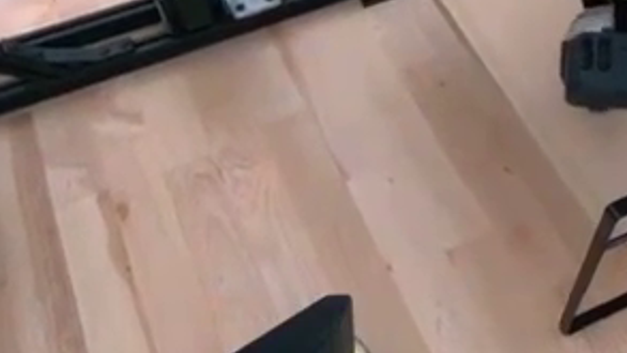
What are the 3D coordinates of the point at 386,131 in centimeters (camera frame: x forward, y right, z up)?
(63.6, 6.9, 4.1)

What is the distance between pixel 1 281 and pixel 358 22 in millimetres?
401

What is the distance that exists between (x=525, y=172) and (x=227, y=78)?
0.992 ft

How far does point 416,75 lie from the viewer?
26.31 inches

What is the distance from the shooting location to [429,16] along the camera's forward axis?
71.3 centimetres

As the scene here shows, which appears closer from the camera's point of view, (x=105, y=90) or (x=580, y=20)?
(x=580, y=20)

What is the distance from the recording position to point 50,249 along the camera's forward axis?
2.023ft

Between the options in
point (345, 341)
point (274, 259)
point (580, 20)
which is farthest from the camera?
point (274, 259)

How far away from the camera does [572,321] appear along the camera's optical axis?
0.488m

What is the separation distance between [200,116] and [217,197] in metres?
0.095

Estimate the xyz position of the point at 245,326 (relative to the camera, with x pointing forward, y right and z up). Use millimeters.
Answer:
(549, -51, -116)

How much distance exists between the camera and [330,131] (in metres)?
0.645

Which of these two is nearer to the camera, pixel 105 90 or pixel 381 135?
pixel 381 135

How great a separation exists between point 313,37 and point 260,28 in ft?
0.188

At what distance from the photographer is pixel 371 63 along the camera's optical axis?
27.04 inches

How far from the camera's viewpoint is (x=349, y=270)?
562mm

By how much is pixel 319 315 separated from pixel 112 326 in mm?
504

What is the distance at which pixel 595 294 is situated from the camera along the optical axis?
0.516 m

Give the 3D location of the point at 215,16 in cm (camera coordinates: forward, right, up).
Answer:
(71.2, -9.2, 15.7)

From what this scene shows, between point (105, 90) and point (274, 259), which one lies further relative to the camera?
point (105, 90)

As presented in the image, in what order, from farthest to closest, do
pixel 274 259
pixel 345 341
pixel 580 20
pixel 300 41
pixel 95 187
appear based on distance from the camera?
pixel 300 41
pixel 95 187
pixel 274 259
pixel 580 20
pixel 345 341

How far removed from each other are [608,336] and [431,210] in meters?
0.178

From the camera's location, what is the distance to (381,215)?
587mm
